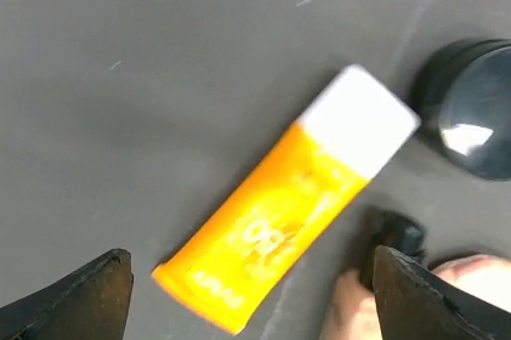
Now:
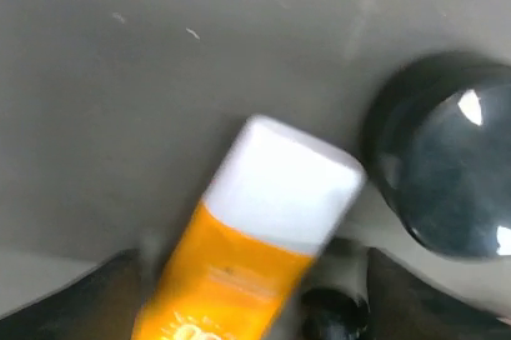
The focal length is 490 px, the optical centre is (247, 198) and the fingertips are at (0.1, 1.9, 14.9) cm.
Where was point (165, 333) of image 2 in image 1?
[238, 226]
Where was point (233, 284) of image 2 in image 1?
[304, 190]
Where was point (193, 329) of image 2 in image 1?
[261, 225]
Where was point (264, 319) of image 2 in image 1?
[321, 225]
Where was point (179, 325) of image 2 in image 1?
[252, 220]
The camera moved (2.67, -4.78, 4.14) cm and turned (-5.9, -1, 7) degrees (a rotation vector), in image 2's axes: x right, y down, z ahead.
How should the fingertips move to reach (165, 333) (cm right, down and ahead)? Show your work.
Match in image 1: (238, 226)
Lens distortion: small
Without the rotation = (238, 226) rotated by (5.9, 1, -7) degrees = (247, 176)
Shift in y = 176 − 333 = -157 px
Pixels from centre = 176 − 198 = -22 px
Depth = (focal length × move down − pixels from centre × move ahead) / shift = (490 × (-4.78) − (-22) × 4.14) / (-157) = (-2342.2 − (-91.08)) / (-157) = -2251.12 / (-157) = 14.3 cm
Right of the camera = (x − centre x) × depth / focal length = (165 − 247) × 14.3 / 490 = -2.4 cm
Down from the camera = (y − centre y) × depth / focal length = (333 − 198) × 14.3 / 490 = 3.9 cm
From the fingertips = (right, down, depth) − fingertips = (-2.4, 3.9, 14.3) − (0.1, 1.9, 14.9) = (-2.5, 2.0, -0.6) cm
Between the fingers? maybe
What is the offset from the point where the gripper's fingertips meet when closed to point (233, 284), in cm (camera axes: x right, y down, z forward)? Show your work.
Match in image 1: (304, 190)
Lens distortion: small
Without the rotation = (304, 190) rotated by (5.9, 1, -7) degrees = (309, 132)
Shift in y = 132 − 284 = -152 px
Pixels from centre = 132 − 198 = -66 px
Depth = (focal length × move down − pixels from centre × move ahead) / shift = (490 × (-4.78) − (-66) × 4.14) / (-152) = (-2342.2 − (-273.24)) / (-152) = -2068.96 / (-152) = 13.6 cm
Right of the camera = (x − centre x) × depth / focal length = (233 − 247) × 13.6 / 490 = -0.4 cm
Down from the camera = (y − centre y) × depth / focal length = (284 − 198) × 13.6 / 490 = 2.4 cm
From the fingertips = (right, down, depth) − fingertips = (-0.4, 2.4, 13.6) − (0.1, 1.9, 14.9) = (-0.5, 0.5, -1.3) cm
Between the fingers? yes
